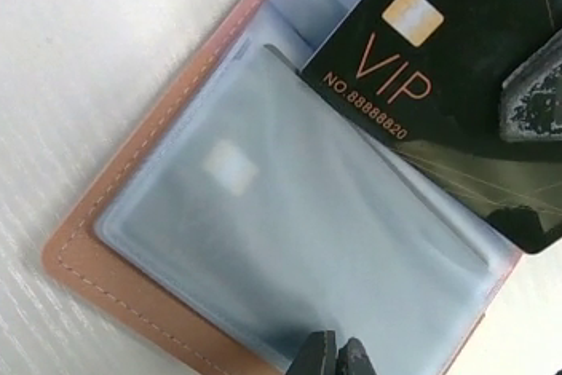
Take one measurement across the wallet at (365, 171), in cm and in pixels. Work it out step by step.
Physical size ≈ 9.8 cm
Opposite edges: (203, 45), (503, 279)
Size in pixels = √((503 - 203)² + (279 - 45)²) = 380 px
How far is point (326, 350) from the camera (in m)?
0.133
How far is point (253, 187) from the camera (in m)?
0.142
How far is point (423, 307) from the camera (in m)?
0.163
